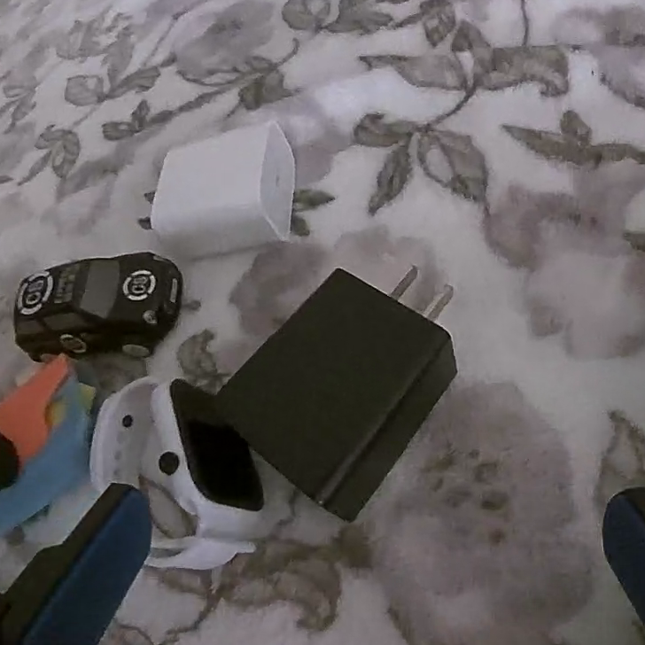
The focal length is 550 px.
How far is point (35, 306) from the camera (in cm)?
16.8
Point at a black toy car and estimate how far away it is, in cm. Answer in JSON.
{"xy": [119, 301], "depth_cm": 17.0}
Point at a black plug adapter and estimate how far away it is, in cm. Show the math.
Location: (340, 390)
Edges: (275, 468), (409, 307)
Span in pixels = sqrt((409 - 275)^2 + (468 - 307)^2) = 209 px
Actual span: about 5.0 cm
Distance = focal length * actual span / span in pixels = 550 * 5.0 / 209 = 13.2 cm
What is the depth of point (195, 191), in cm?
17.1
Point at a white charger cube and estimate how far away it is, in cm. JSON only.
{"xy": [227, 190], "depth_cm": 16.7}
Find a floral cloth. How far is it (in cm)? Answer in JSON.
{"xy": [566, 113], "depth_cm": 17.7}
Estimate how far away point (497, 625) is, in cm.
11.8
